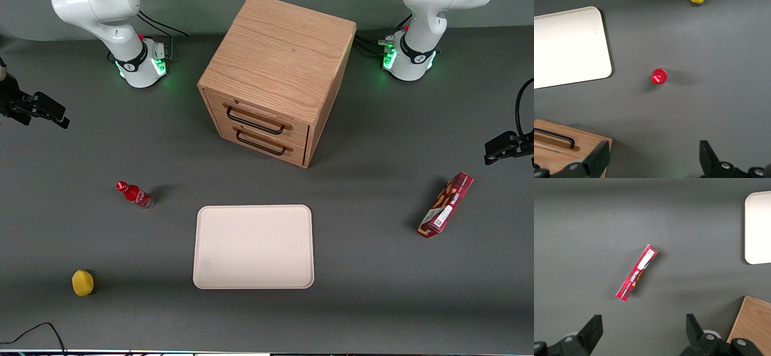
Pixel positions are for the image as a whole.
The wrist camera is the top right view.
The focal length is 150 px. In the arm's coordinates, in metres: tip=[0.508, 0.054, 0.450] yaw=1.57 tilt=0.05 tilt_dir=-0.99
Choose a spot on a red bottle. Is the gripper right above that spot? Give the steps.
Red bottle: pixel (659, 76)
Where the gripper would land: (665, 85)
Error right in the picture ≈ -0.010 m
Error up in the picture ≈ 0.047 m
Picture right, in the arm's axes = (cos(yaw), sin(yaw)) = (cos(1.57), sin(1.57)) = (0.001, 1.000)
Picture up, in the arm's axes = (-sin(yaw), cos(yaw)) = (-1.000, 0.001)
Move = error right × picture right + error up × picture up = -0.010 × (0.001, 1.000) + 0.047 × (-1.000, 0.001) = (-0.047, -0.010) m
Goal = tip + move = (0.508, 0.054) + (-0.047, -0.010) = (0.461, 0.044) m
Distance to move = √((-0.047)² + (-0.010)²) = 0.048 m
Lined up (within 0.02 m)? 0.048 ≥ 0.02, so no
